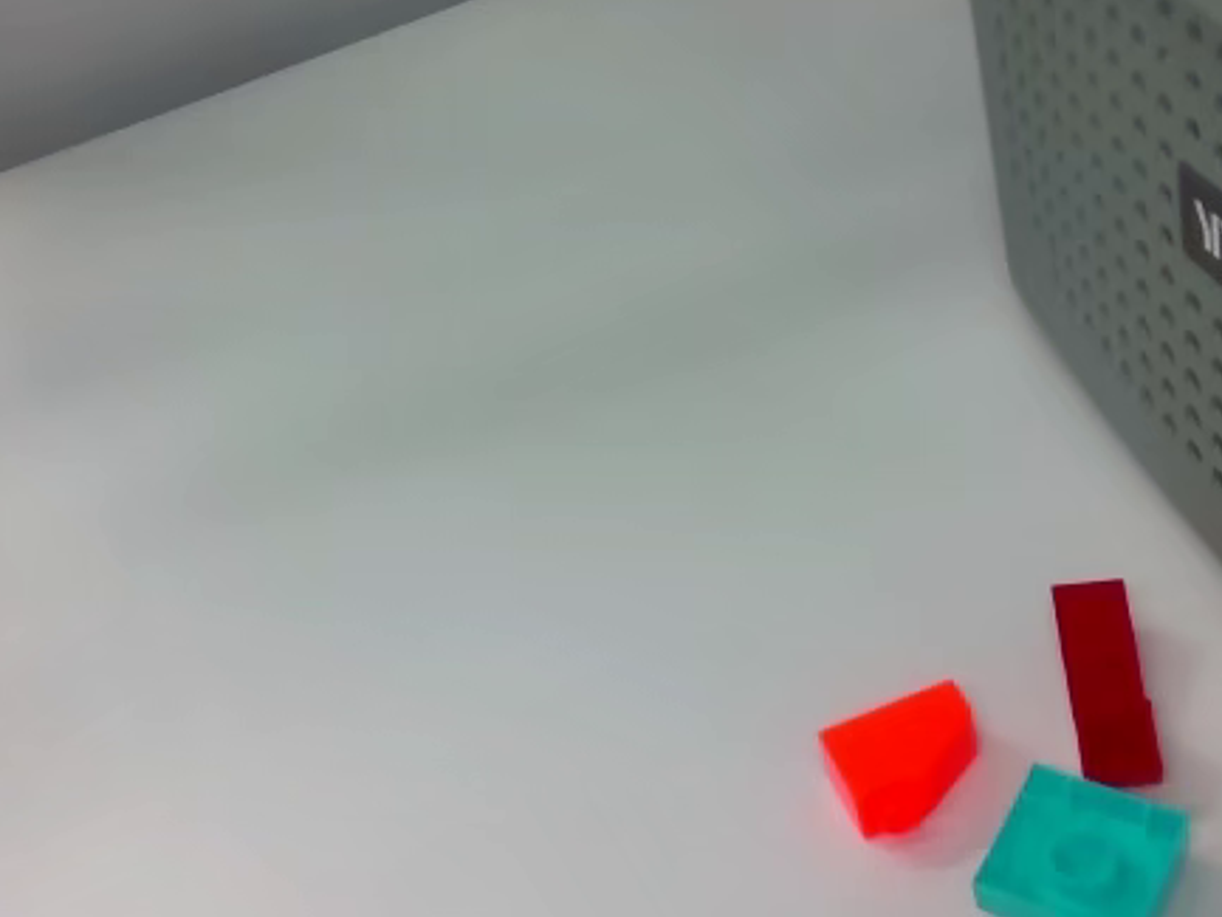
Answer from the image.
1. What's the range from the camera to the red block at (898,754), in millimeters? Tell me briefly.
The z-distance from the camera to the red block at (898,754) is 358mm.
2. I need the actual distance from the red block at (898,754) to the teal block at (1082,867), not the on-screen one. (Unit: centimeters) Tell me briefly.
Straight-line distance, the red block at (898,754) to the teal block at (1082,867): 4.2cm.
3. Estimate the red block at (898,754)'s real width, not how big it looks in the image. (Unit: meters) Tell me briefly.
Measured across, the red block at (898,754) comes to 0.023m.
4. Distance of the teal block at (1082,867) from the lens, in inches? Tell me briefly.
Relative to the camera, the teal block at (1082,867) sits at a depth of 13.2in.
